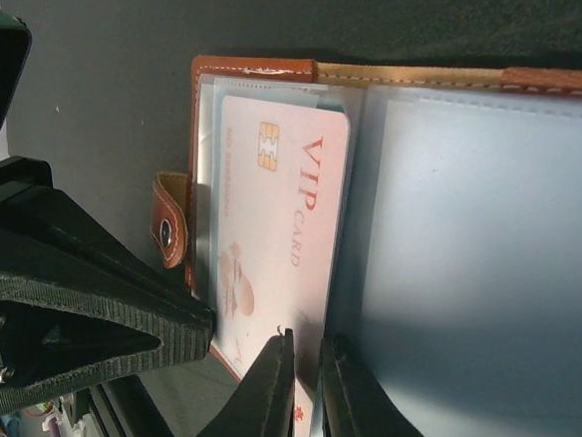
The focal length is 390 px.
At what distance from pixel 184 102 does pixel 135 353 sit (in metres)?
0.093

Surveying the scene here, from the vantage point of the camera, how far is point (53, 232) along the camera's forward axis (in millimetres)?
126

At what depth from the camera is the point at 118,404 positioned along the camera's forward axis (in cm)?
24.5

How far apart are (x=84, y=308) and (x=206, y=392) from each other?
2.67 inches

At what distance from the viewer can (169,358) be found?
0.131 m

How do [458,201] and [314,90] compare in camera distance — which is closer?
[458,201]

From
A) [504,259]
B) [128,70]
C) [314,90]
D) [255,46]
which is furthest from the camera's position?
[128,70]

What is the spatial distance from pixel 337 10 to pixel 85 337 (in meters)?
0.135

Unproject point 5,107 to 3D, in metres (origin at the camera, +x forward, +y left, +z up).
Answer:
(0.124, 0.091, 0.035)

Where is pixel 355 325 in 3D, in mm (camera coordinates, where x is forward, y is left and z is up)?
(89, -15, -24)

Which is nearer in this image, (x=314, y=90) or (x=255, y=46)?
(x=314, y=90)

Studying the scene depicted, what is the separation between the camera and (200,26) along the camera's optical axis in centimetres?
13.8

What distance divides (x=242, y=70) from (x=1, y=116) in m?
0.081

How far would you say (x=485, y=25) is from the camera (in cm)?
6.9

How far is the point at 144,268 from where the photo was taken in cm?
13.1

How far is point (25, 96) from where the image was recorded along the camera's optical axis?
0.385m

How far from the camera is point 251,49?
0.387ft

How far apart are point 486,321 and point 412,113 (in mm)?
41

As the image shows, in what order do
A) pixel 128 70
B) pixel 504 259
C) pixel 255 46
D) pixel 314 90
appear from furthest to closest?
pixel 128 70 → pixel 255 46 → pixel 314 90 → pixel 504 259

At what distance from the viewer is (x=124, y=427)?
0.238 m

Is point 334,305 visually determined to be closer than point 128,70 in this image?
Yes

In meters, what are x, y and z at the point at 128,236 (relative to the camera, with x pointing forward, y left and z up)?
(0.210, 0.088, -0.010)

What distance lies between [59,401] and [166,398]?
0.225 meters
